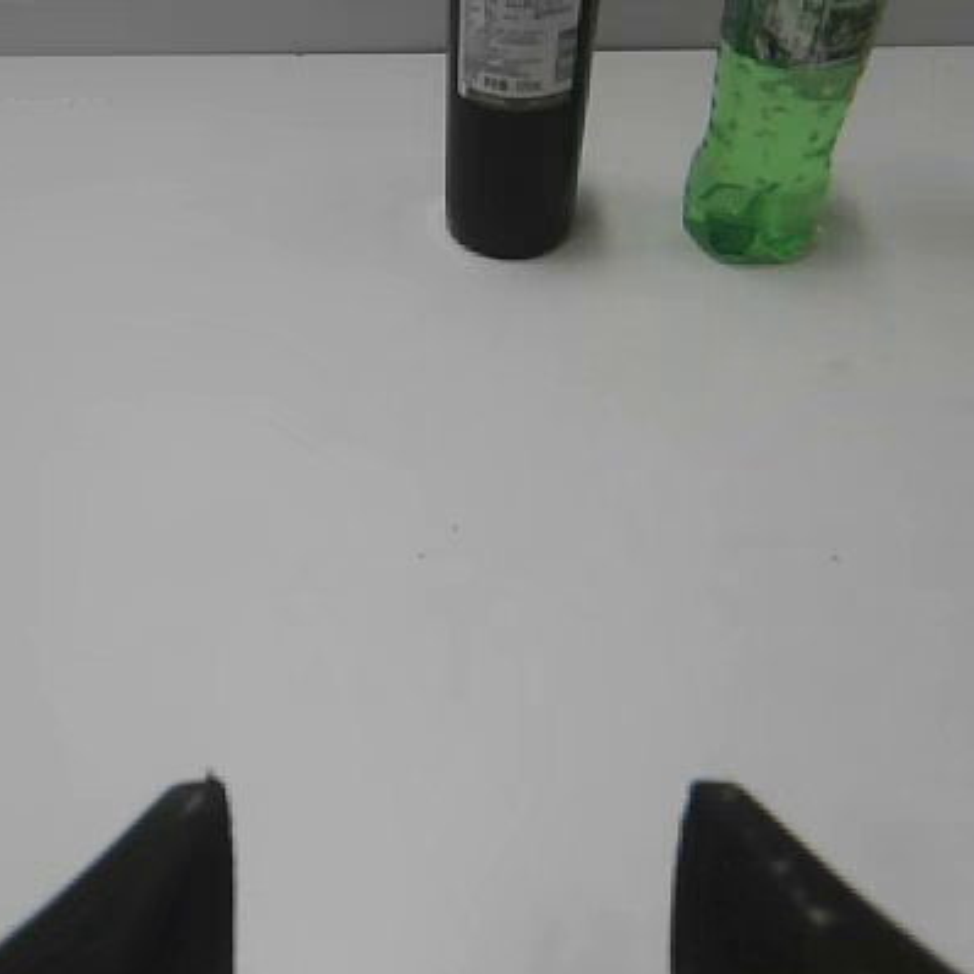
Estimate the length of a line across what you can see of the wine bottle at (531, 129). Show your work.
Physical span ≈ 5.6 cm
Endpoints: (449, 129), (583, 129)
Apparent span = 583 - 449 = 134 px
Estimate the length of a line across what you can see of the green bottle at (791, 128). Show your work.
Physical span ≈ 5.0 cm
Endpoints: (713, 112), (835, 137)
Apparent span = sqrt((835 - 713)^2 + (137 - 112)^2) = 125 px
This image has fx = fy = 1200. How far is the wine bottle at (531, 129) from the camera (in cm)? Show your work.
Distance from the camera = focal length * physical span / apparent span = 1200 * 5.6 / 134 = 50.1 cm
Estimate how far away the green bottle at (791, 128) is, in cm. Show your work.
Distance from the camera = focal length * physical span / apparent span = 1200 * 5.0 / 125 = 48.0 cm
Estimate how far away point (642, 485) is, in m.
0.45
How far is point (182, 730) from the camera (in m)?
0.38
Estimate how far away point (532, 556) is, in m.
0.42
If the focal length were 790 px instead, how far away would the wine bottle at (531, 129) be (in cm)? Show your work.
Distance from the camera = focal length * physical span / apparent span = 790 * 5.6 / 134 = 33.0 cm
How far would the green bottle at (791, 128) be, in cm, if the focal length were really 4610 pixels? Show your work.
Distance from the camera = focal length * physical span / apparent span = 4610 * 5.0 / 125 = 184.4 cm
